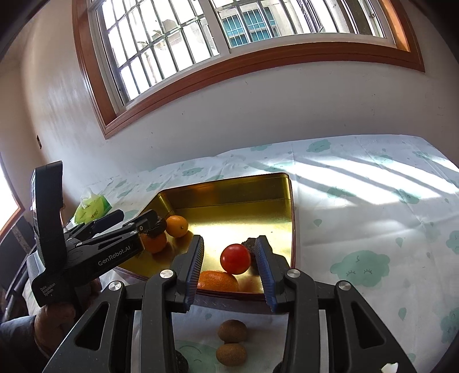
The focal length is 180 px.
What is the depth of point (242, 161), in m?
0.432
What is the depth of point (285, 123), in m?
0.524
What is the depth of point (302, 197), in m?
0.257
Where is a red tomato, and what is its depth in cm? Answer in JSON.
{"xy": [235, 258], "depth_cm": 15.8}
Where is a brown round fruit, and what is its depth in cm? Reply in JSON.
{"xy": [233, 330], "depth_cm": 11.6}
